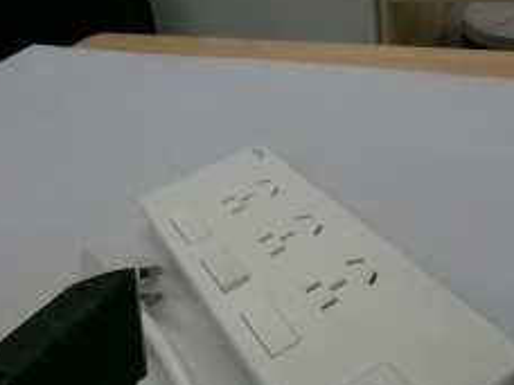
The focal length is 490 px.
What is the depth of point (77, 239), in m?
0.311
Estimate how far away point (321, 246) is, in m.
0.236
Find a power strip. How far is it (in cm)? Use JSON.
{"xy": [379, 365], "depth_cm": 18.2}
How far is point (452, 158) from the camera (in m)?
0.313
